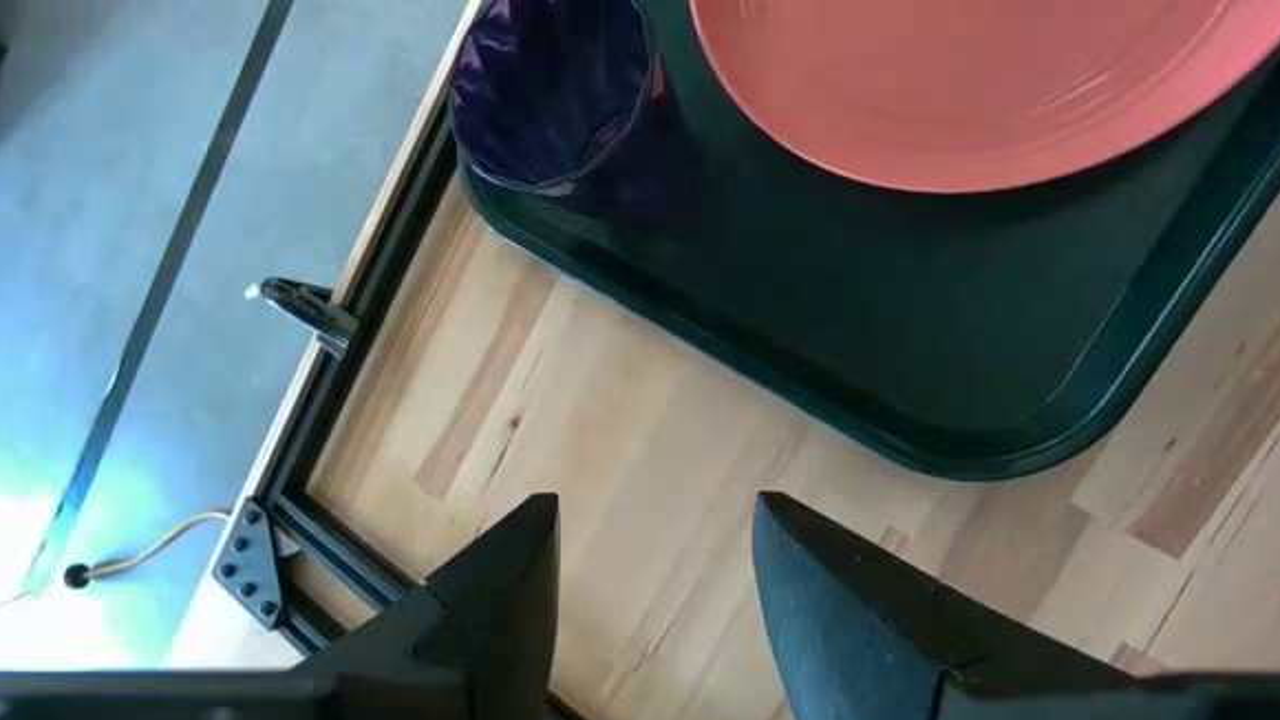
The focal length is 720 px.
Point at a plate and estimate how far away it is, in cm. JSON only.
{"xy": [952, 96], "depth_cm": 32.1}
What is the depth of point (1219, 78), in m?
0.265
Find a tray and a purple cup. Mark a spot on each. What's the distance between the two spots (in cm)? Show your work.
Tray: pixel (961, 321), depth ~ 32.0 cm
Purple cup: pixel (568, 124), depth ~ 34.4 cm
Offset across the image ~ 20.3 cm
Depth offset = 34.4 - 32.0 = 2.4 cm
Distance = sqrt(offset across the image**2 + depth offset**2) = sqrt(20.3**2 + 2.4**2) = 20.4 cm
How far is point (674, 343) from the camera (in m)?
0.372
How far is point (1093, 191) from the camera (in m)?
0.303
